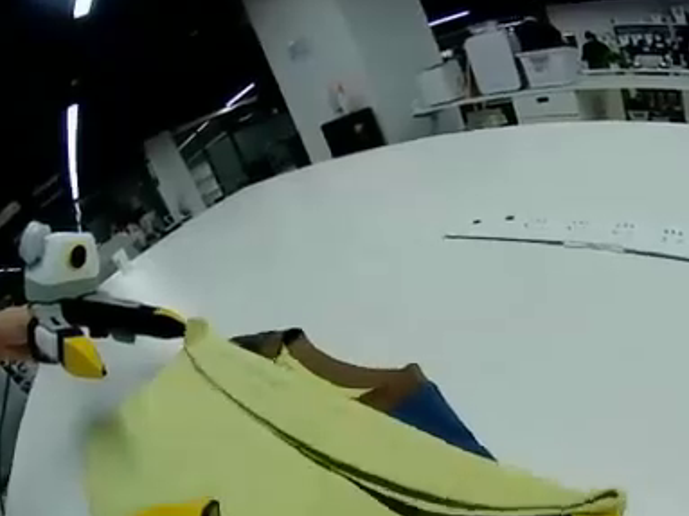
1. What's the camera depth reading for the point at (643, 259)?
The point at (643, 259) sits about 0.21 meters away.
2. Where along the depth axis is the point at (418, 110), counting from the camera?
Roughly 2.56 meters.
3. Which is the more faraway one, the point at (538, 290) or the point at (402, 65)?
Farther: the point at (402, 65)
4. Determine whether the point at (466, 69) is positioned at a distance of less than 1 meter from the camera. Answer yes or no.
No.
